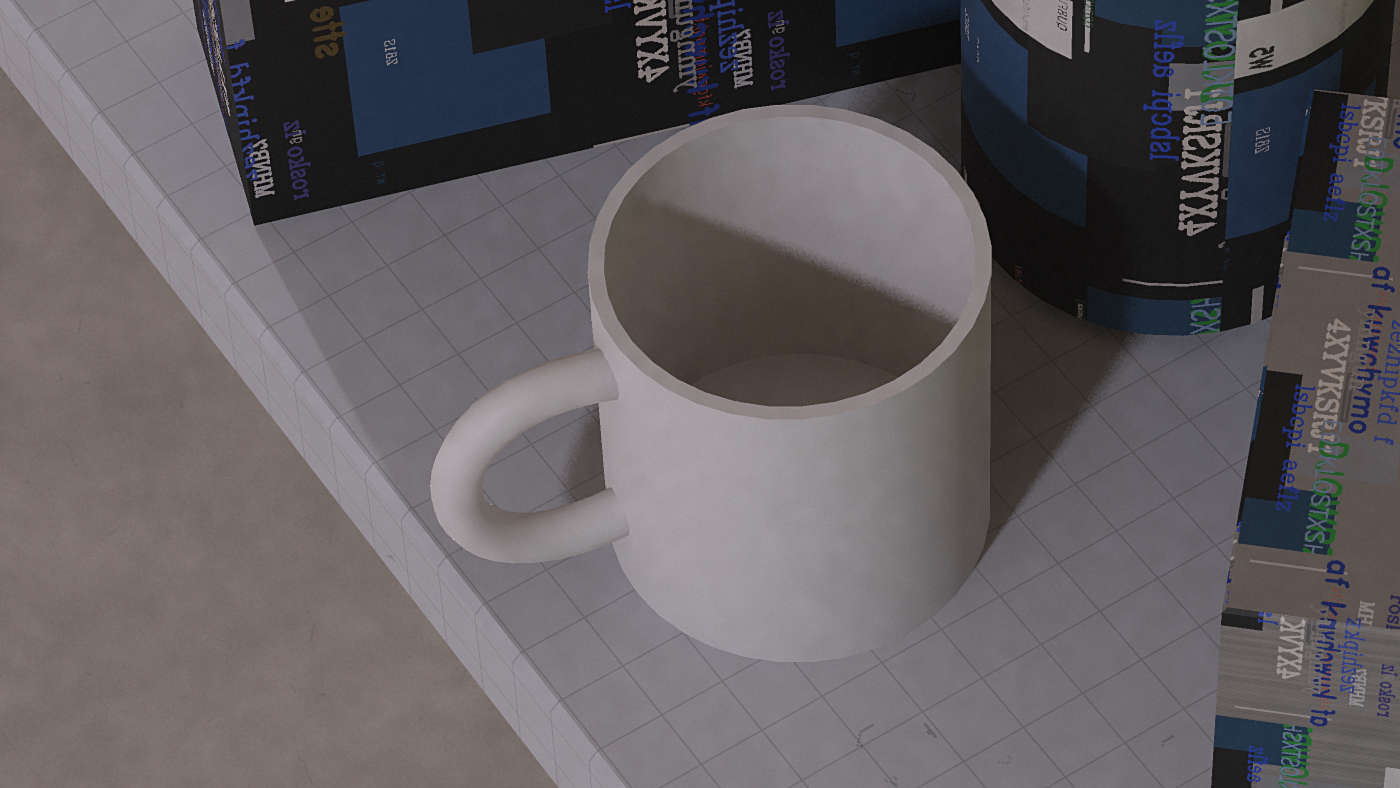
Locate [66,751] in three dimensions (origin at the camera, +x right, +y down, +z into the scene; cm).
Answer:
(-20.8, 11.7, 191.3)

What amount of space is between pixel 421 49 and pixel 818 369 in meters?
0.102

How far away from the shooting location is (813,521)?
1.094 meters

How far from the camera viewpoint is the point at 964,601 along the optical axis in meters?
1.137

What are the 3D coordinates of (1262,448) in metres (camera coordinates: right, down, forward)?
(0.102, 0.010, 1.058)

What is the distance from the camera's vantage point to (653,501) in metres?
1.108

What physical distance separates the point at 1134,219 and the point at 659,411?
4.56 inches

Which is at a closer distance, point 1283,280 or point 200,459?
point 1283,280

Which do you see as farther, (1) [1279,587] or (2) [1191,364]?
(2) [1191,364]

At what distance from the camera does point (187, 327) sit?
201.9 cm

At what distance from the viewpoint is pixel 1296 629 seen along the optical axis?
1.037m

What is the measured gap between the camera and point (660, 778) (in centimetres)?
111.5

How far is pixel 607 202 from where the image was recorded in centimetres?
110.1

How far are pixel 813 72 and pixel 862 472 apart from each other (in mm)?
149

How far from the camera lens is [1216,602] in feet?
3.724

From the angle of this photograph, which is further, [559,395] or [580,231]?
[580,231]

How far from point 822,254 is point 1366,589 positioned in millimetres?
156
